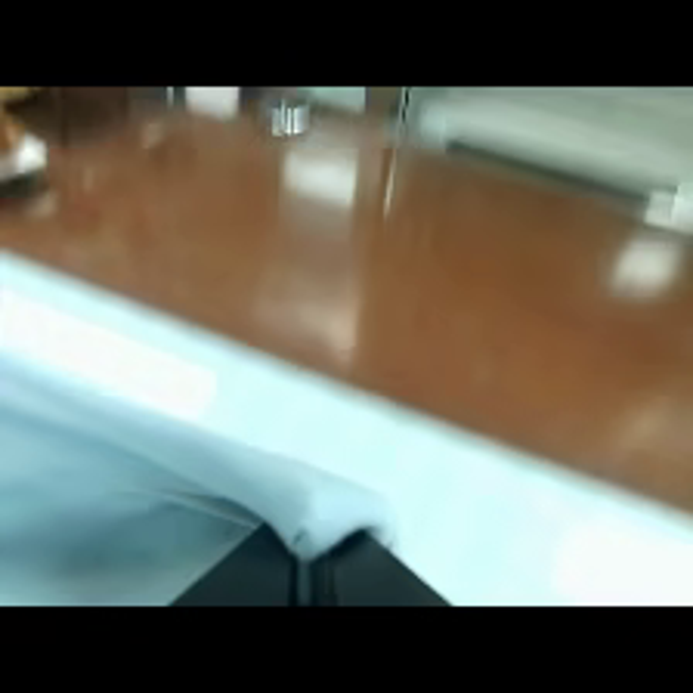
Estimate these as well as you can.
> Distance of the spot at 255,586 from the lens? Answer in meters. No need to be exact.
Approximately 0.14 meters.
